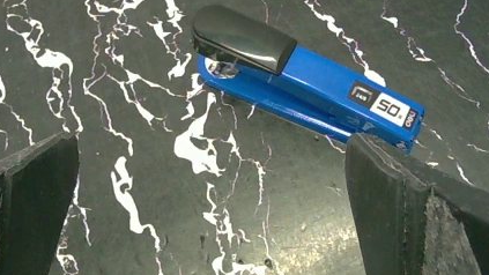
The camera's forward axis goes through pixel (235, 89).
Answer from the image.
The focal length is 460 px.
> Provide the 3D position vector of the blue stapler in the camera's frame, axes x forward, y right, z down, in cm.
26.1, 0.9, -1.6
